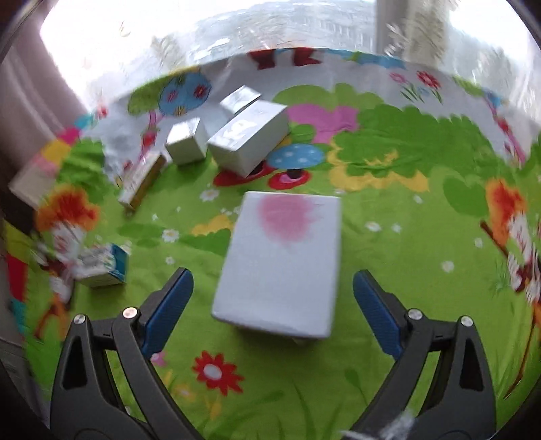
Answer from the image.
depth to the blue-edged box - 15 cm.
the pink blotch @ (286, 216)–the surface at (268, 295) distance - 5 cm.
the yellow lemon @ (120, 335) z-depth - Not in this picture.
3D distance between the surface at (348, 339) and the surface at (291, 388) - 5 cm.
larger white box in frame - Yes.
